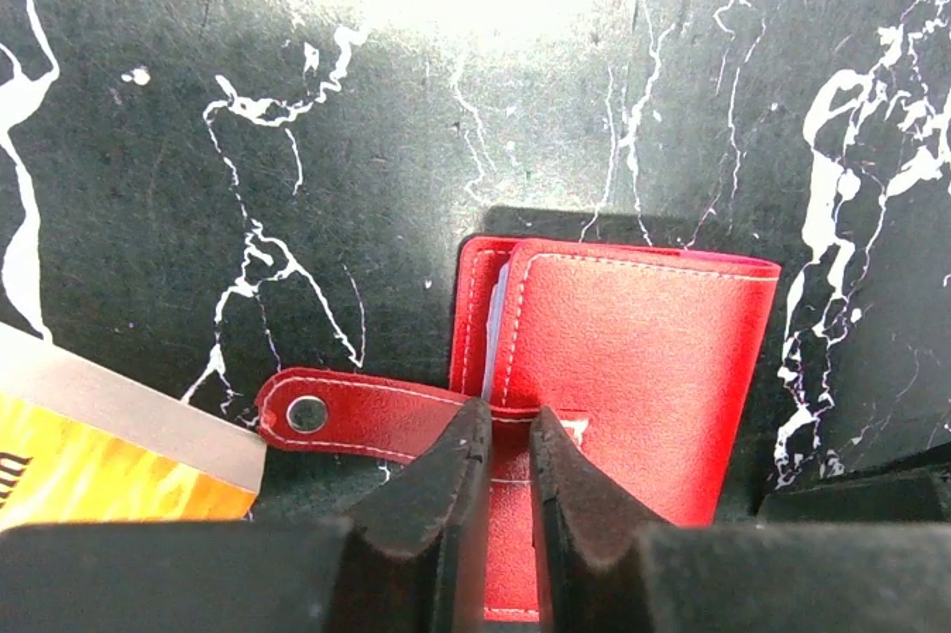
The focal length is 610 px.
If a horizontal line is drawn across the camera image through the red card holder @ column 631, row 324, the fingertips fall below it.
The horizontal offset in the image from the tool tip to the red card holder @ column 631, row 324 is 3 cm to the right.
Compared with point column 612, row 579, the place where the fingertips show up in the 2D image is higher.
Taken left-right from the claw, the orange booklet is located 9 cm to the left.
